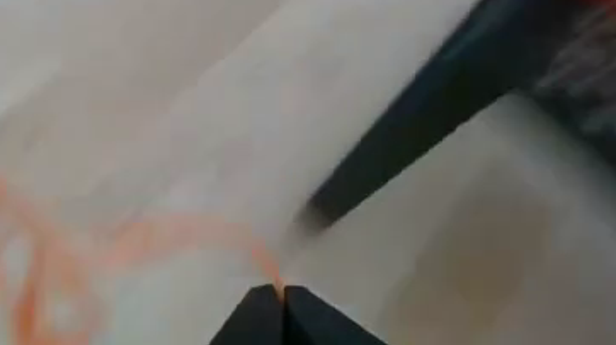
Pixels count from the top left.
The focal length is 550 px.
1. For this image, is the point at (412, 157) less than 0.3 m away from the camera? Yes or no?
yes
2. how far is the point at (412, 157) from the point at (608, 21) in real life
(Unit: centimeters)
~6.5 cm
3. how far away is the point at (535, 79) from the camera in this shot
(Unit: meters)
~0.147 m
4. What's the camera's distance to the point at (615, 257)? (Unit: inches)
~12.3 in
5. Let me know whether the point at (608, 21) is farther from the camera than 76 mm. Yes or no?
yes
